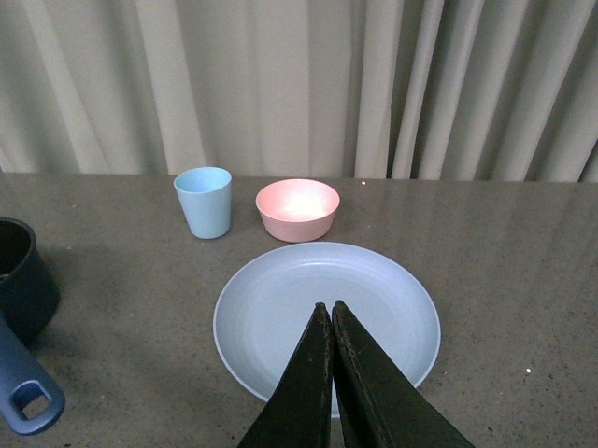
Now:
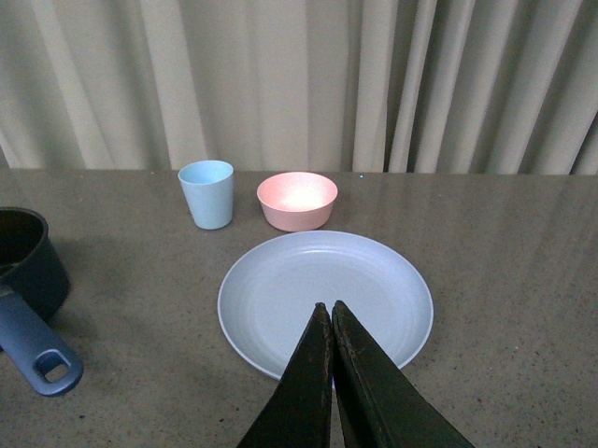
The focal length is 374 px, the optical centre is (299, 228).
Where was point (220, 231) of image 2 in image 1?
[217, 240]
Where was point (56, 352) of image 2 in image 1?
[36, 383]
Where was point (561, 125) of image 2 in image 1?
[569, 132]
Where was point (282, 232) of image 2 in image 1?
[282, 243]
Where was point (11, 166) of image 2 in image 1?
[4, 170]
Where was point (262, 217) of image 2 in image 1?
[261, 226]
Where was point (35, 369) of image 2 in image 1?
[12, 402]
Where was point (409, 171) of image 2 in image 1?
[413, 177]
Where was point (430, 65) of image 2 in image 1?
[435, 70]
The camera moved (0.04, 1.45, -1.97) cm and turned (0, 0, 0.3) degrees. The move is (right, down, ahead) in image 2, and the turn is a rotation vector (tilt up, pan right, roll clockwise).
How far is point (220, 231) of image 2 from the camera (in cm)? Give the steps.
Same point in image 1: (217, 240)
Lens distortion: small
With the camera's turn undone = (217, 240) rotated by (0, 0, -0.3) degrees = (217, 240)
Parallax in y = 240 - 231 = 9 px, too small to triangulate
Estimated depth ≈ 56.2 cm
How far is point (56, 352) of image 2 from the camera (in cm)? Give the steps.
Same point in image 1: (36, 383)
Lens distortion: small
With the camera's turn undone = (36, 383) rotated by (0, 0, -0.3) degrees = (37, 384)
Parallax in y = 384 - 352 = 32 px
Pixels from centre = 384 - 228 = 156 px
Depth = (focal length · move down - pixels from centre · move ahead) / parallax = (374 · 1.45 - 156 · (-1.97)) / 32 = (542.3 - (-307.32)) / 32 = 849.62 / 32 = 26.6 cm
